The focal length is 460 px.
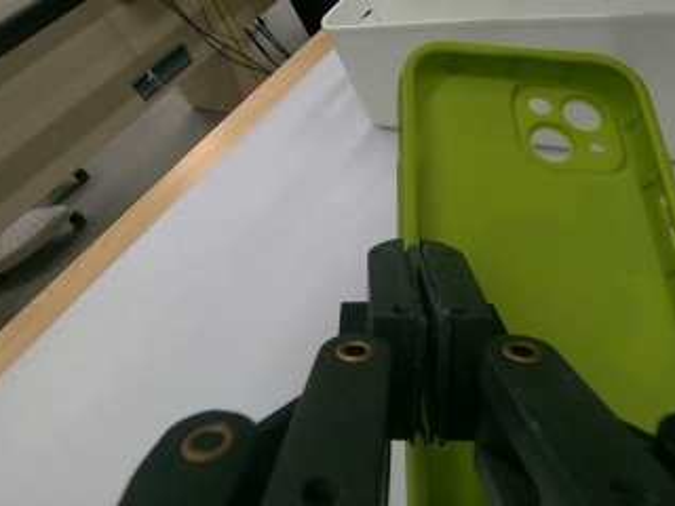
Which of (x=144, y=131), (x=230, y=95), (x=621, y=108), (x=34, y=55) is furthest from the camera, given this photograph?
(x=144, y=131)

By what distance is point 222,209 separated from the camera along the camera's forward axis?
15.77 inches

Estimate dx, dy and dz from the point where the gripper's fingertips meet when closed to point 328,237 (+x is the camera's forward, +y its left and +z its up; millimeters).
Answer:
(215, 23, 19)

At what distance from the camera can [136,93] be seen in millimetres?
1399

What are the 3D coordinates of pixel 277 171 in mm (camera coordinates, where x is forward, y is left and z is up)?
(405, 52, 71)

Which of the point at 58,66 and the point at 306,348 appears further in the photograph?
the point at 58,66

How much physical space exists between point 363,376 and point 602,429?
0.031 metres

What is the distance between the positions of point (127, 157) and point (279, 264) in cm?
195.8

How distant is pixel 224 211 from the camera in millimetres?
397

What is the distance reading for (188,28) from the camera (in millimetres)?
1430

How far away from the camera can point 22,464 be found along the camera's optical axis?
30.2cm

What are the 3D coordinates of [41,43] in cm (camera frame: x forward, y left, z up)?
(120.2, 75.0, 53.3)

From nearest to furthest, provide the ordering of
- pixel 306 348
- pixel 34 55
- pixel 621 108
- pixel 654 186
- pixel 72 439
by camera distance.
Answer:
pixel 654 186 → pixel 621 108 → pixel 306 348 → pixel 72 439 → pixel 34 55

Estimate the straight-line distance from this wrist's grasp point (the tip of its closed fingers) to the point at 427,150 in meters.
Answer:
0.035

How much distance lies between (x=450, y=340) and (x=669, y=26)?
0.216 meters

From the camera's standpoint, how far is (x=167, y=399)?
0.954ft

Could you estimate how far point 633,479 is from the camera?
0.044 metres

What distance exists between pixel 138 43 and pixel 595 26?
1416 millimetres

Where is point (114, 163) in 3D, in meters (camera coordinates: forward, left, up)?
(2.040, 0.961, 0.389)

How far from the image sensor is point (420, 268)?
0.297 feet

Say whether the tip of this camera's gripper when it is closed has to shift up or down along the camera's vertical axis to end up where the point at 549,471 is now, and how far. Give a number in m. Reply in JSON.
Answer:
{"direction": "down", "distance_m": 0.017}

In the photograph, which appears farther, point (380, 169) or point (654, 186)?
point (380, 169)

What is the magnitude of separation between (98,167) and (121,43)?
2.954ft

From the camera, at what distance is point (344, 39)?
12.66 inches

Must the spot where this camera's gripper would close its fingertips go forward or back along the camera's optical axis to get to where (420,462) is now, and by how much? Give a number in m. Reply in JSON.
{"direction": "back", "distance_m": 0.032}

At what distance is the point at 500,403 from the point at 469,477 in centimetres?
3.0

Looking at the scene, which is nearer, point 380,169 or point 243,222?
point 380,169
